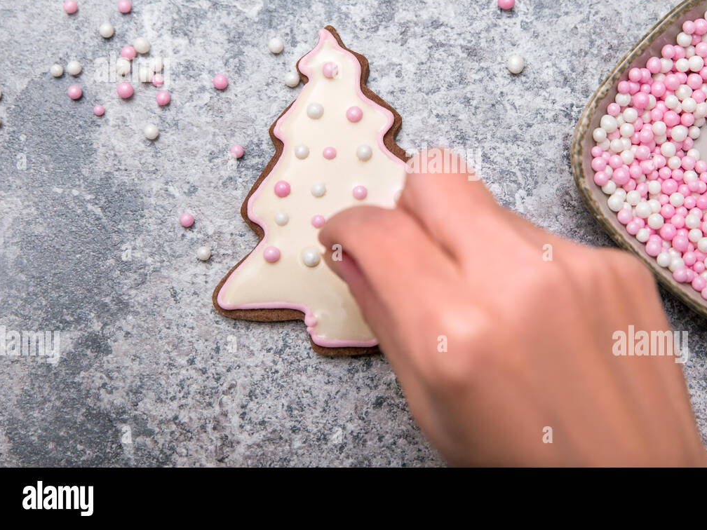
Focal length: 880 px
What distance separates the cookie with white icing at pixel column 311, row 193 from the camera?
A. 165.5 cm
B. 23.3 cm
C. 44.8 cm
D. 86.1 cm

B

